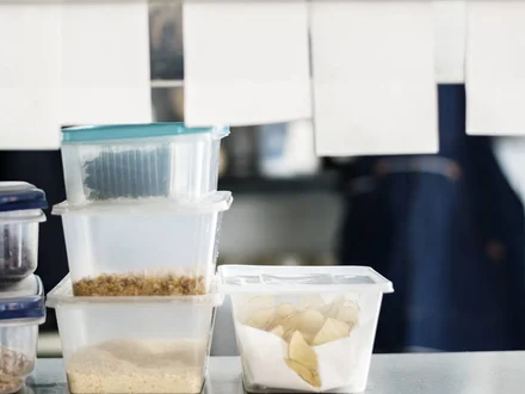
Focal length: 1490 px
width across the container with diced white food at pixel x=304, y=325:
10 cm.
the container with diced white food at pixel x=304, y=325 observed depth:
110 cm.
the teal container lid at pixel x=136, y=131 distance from viewpoint:
107 cm.
